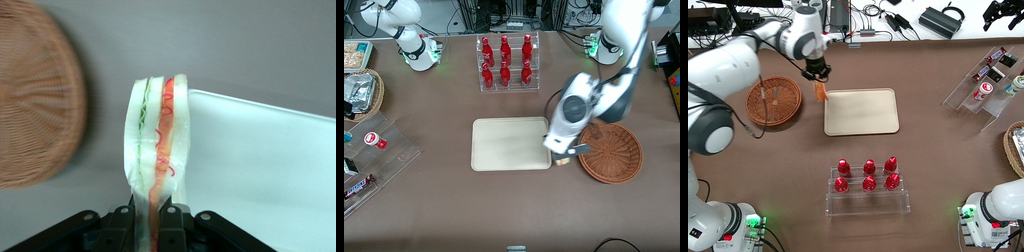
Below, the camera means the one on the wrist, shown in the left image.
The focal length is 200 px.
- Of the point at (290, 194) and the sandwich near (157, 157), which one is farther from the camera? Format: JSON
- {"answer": "point at (290, 194)"}
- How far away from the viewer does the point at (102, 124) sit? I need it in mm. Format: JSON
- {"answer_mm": 332}
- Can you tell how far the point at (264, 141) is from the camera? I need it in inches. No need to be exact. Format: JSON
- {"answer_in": 13}
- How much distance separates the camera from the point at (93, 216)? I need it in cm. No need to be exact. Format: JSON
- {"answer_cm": 11}
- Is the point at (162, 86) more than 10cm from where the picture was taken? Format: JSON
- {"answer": true}
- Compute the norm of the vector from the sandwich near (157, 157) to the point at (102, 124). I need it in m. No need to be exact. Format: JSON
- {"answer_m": 0.22}
